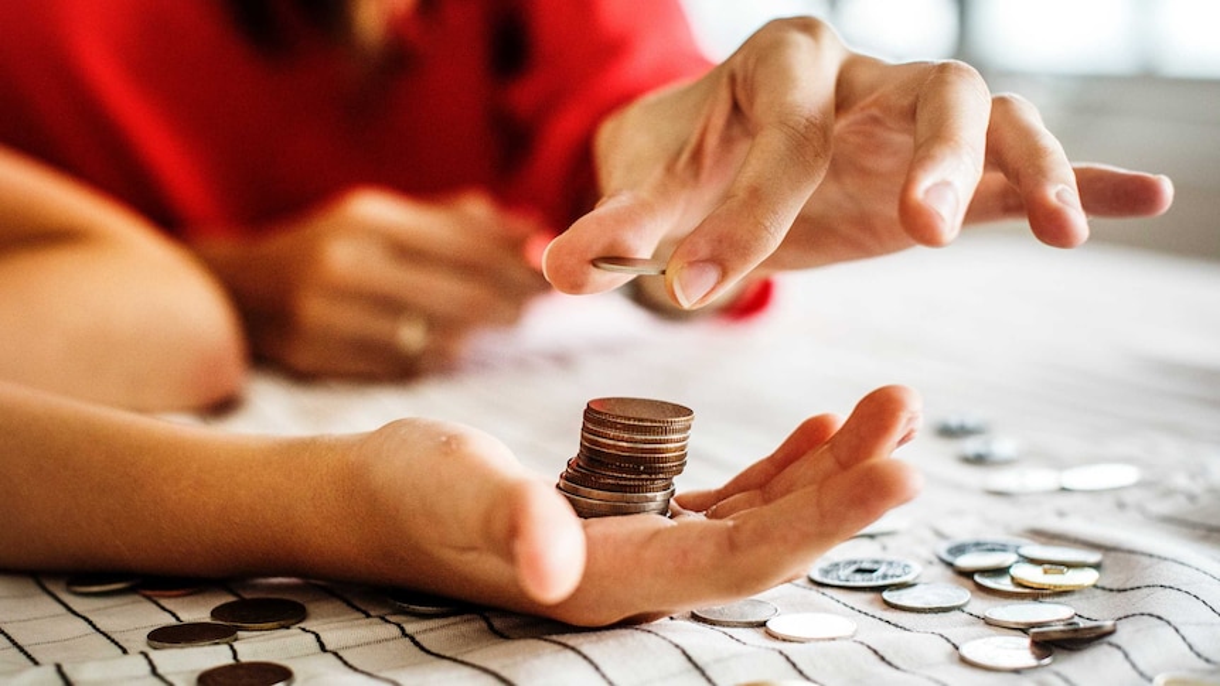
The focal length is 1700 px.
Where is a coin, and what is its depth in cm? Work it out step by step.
Pixel: (866, 573)
Edge pixels: (810, 574), (922, 570)
Span in the image = √((922 - 810)² + (574 - 570)²) = 112 px
Physical span ≈ 2.7 cm
Depth = focal length × physical span / span in the image = 1700 × 2.7 / 112 = 41.0 cm
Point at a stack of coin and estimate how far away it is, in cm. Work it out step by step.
Pixel: (627, 457)
Edge pixels: (576, 512), (678, 405)
Span in the image = √((678 - 576)² + (512 - 405)²) = 148 px
Physical span ≈ 3.3 cm
Depth = focal length × physical span / span in the image = 1700 × 3.3 / 148 = 37.9 cm
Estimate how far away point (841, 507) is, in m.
0.335
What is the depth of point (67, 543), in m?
0.398
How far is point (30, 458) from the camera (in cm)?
39.9
